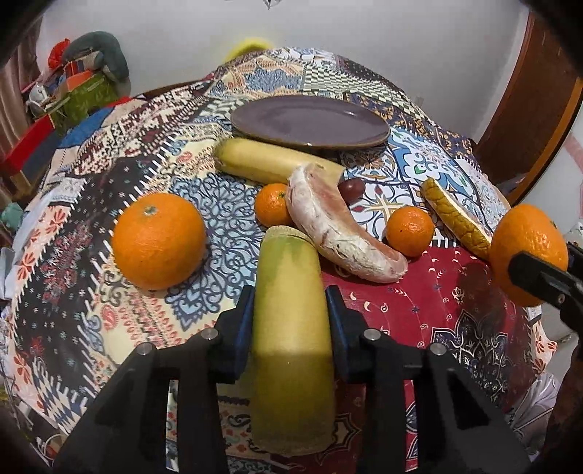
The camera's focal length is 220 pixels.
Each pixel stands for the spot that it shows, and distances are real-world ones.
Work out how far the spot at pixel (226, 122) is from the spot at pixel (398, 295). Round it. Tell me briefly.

About 10 inches apart.

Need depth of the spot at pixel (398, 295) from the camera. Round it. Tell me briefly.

Depth: 5 inches.

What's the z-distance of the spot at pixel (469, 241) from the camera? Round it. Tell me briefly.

Estimated at 6 inches.

